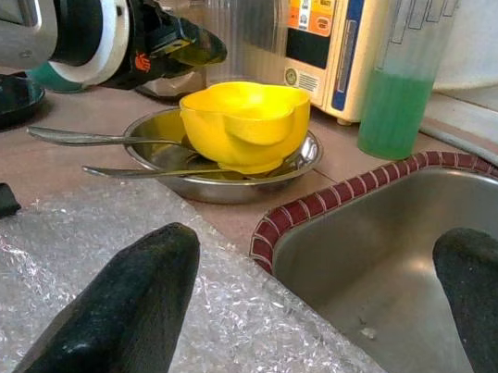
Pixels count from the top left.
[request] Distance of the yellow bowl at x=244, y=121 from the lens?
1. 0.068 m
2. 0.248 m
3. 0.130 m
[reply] 2
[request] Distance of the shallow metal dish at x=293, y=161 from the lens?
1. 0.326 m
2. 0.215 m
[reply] 1
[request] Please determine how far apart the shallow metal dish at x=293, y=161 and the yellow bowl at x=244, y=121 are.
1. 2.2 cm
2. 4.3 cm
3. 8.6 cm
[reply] 3
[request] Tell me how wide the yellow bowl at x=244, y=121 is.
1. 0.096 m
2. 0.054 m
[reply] 1
